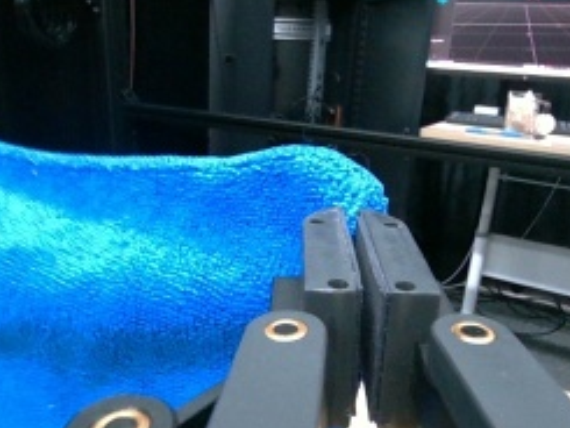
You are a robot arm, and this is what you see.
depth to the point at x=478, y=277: 157.2 cm
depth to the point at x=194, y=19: 167.2 cm
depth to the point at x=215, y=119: 131.9 cm
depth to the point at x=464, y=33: 144.7 cm
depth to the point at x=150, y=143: 164.6 cm
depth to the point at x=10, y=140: 136.2 cm
